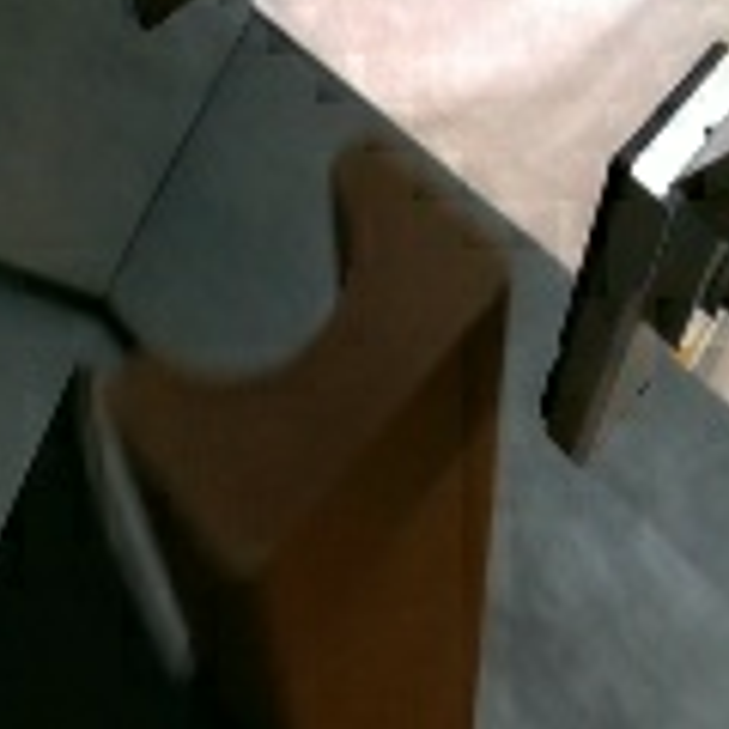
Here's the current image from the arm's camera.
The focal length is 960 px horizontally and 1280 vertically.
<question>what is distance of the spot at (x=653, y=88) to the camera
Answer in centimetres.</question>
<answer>58.3 centimetres</answer>
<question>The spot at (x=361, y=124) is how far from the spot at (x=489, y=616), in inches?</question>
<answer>10.1 inches</answer>
